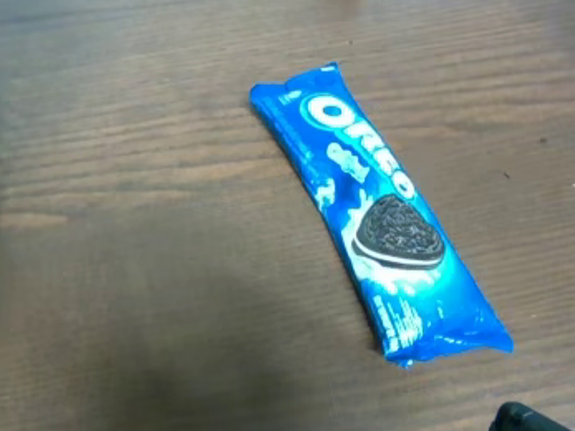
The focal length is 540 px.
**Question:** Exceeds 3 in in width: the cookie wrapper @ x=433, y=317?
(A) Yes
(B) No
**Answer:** B

